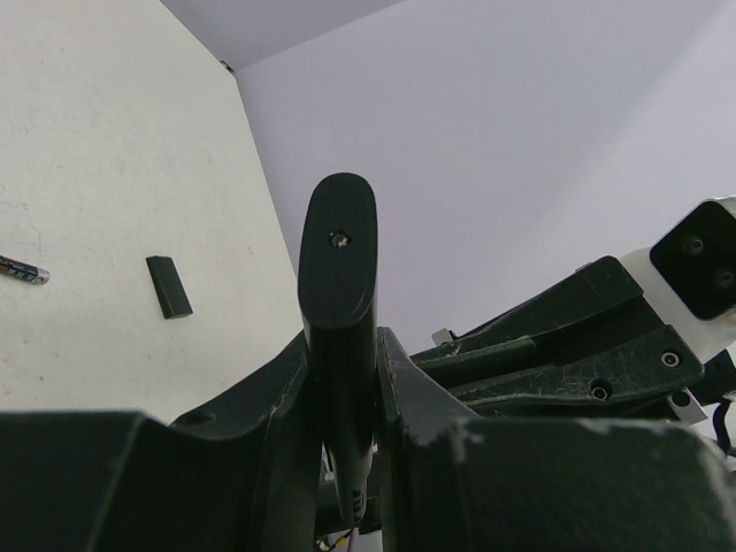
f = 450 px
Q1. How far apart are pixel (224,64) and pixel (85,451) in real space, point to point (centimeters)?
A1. 101.8 centimetres

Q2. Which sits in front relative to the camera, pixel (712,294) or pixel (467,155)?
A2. pixel (712,294)

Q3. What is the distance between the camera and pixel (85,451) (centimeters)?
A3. 3.2 centimetres

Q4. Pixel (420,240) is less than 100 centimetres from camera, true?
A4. yes

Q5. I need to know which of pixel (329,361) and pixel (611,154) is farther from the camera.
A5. pixel (611,154)

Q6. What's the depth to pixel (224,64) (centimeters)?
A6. 90.7 centimetres

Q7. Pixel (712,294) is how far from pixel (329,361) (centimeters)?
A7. 18.8 centimetres

